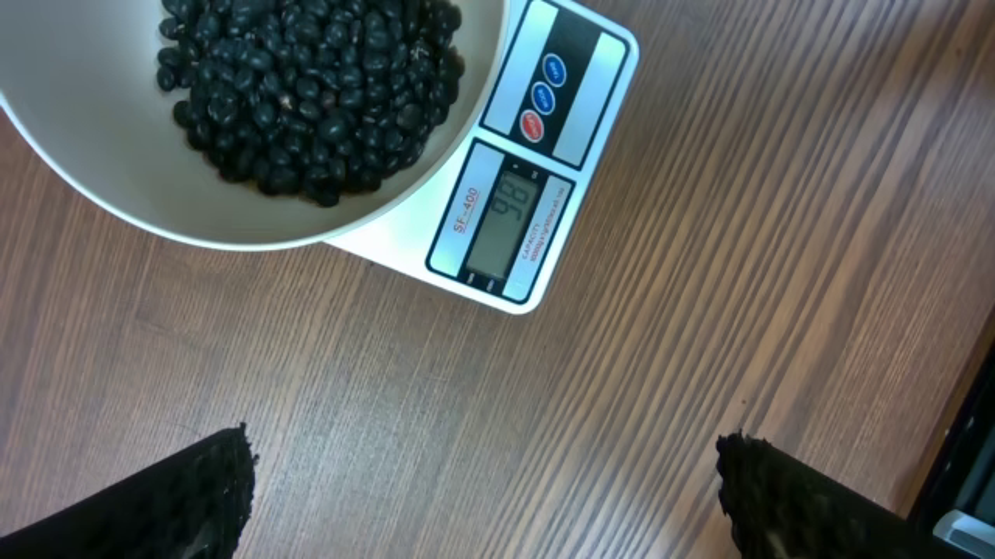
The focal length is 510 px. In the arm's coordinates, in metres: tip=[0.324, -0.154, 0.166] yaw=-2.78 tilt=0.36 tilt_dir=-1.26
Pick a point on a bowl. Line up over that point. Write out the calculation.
Bowl: at (87, 107)
Going straight down, the gripper lands at: (491, 313)
Error right in the image ≈ -0.147 m
Error up in the image ≈ 0.087 m
Image right, in the arm's axes = (cos(yaw), sin(yaw)) = (cos(-2.78), sin(-2.78)) = (-0.935, -0.354)
Image up, in the arm's axes = (-sin(yaw), cos(yaw)) = (0.354, -0.935)
Move = error right * image right + error up * image up = -0.147 * (-0.935, -0.354) + 0.087 * (0.354, -0.935) = (0.168, -0.029) m
New position = tip + move = (0.324, -0.154) + (0.168, -0.029) = (0.492, -0.183) m
Distance to move = sqrt(0.168^2 + (-0.029)^2) = 0.170 m
Lined up already (within 0.02 m)? 0.170 >= 0.02, so no
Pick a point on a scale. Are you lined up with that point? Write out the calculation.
Scale: at (474, 235)
Going straight down, the gripper lands at: (491, 313)
Error right in the image ≈ -0.009 m
Error up in the image ≈ 0.042 m
Image right, in the arm's axes = (cos(yaw), sin(yaw)) = (cos(-2.78), sin(-2.78)) = (-0.935, -0.354)
Image up, in the arm's axes = (-sin(yaw), cos(yaw)) = (0.354, -0.935)
Move = error right * image right + error up * image up = -0.009 * (-0.935, -0.354) + 0.042 * (0.354, -0.935) = (0.023, -0.036) m
New position = tip + move = (0.324, -0.154) + (0.023, -0.036) = (0.347, -0.190) m
Distance to move = sqrt(0.023^2 + (-0.036)^2) = 0.043 m
Lined up (within 0.02 m)? 0.043 >= 0.02, so no
